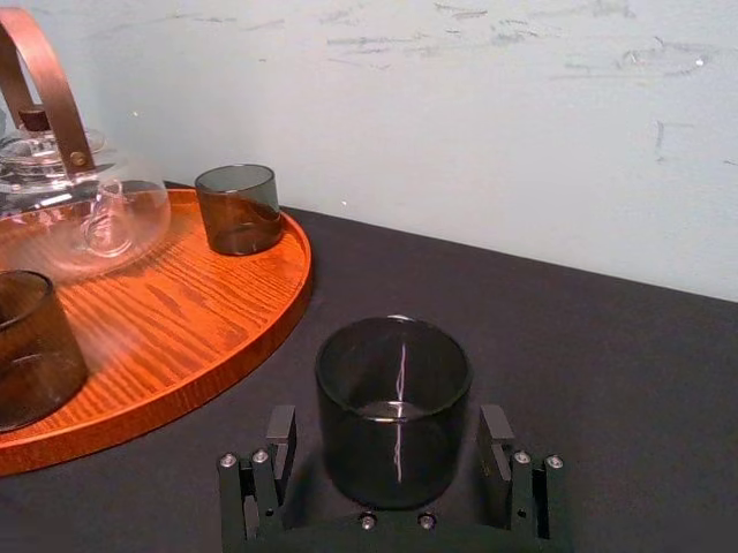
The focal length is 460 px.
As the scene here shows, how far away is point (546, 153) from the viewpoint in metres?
0.349

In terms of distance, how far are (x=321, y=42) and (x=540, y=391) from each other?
33.7cm

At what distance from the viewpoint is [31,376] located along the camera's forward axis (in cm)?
22.5

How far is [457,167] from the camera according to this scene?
38.9 centimetres

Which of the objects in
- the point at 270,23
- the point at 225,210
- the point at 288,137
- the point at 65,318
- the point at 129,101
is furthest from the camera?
the point at 129,101

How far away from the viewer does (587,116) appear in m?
0.325

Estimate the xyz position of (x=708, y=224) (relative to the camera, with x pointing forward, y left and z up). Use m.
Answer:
(0.318, -0.239, 0.042)

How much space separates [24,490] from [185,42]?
433mm

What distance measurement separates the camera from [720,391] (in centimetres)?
24.8

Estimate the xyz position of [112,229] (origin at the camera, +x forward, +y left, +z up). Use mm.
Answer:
(338, 194, 40)

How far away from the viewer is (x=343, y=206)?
46.7 cm

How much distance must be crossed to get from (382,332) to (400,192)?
0.767 ft

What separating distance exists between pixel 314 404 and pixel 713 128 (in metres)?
0.308

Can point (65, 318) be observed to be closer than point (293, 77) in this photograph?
Yes

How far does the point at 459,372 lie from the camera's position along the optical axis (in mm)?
200

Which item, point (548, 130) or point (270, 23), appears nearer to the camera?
point (548, 130)

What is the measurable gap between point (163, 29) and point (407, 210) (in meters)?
0.323

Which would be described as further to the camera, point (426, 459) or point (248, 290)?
point (248, 290)

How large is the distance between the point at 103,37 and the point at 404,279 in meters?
0.465

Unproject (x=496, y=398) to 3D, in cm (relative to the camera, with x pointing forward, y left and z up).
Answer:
(24.9, -6.9, -6.3)

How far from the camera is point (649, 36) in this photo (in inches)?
11.32

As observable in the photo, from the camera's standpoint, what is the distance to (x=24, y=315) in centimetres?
21.7

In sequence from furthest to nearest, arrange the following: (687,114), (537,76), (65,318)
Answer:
(537,76) > (687,114) > (65,318)
